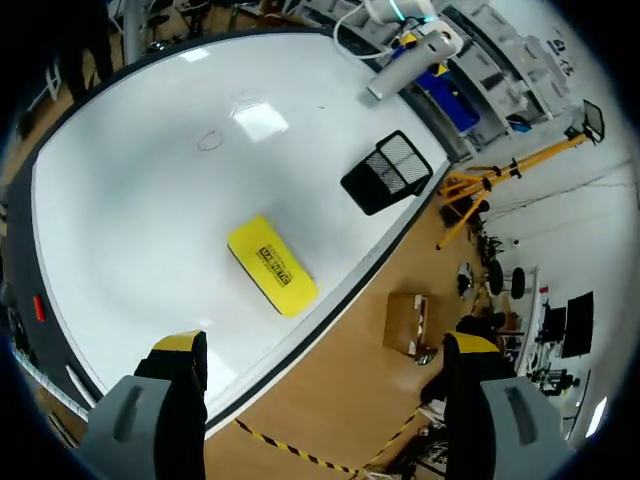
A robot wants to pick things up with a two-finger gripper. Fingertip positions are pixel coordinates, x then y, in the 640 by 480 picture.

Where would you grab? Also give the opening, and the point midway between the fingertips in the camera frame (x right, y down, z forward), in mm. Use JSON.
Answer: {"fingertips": [[245, 288], [293, 250]], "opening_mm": 71, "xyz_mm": [-62, 27, 230]}

